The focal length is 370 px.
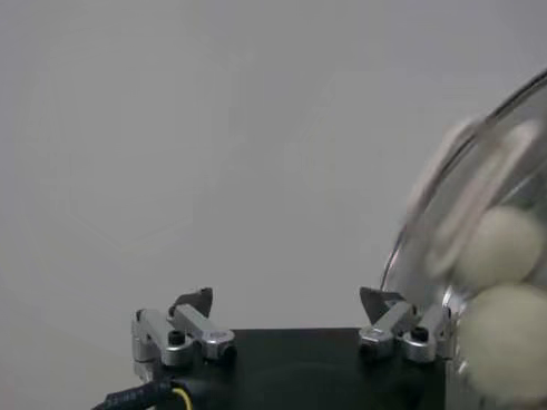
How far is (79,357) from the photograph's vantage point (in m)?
0.574

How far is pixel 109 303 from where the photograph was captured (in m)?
0.580

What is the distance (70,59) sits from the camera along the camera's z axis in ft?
1.952

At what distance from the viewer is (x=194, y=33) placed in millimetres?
604

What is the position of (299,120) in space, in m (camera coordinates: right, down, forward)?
(0.041, -0.136, 0.602)

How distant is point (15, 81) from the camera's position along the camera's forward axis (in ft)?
1.932

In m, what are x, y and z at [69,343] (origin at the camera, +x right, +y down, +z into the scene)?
(-0.328, 0.222, 0.574)

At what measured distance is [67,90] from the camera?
1.944ft

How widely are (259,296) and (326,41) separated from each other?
429 mm

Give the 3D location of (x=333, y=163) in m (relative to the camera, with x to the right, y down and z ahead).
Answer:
(0.097, -0.068, 0.602)

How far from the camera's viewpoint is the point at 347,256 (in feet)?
1.964

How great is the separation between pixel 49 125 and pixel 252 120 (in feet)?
1.085

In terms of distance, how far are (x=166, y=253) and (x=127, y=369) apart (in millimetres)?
195

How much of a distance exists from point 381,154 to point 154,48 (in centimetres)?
41.2

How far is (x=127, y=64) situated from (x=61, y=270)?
0.352 metres

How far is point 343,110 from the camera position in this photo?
60.6 centimetres

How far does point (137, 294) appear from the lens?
582mm

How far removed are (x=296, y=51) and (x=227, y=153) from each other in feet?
0.657
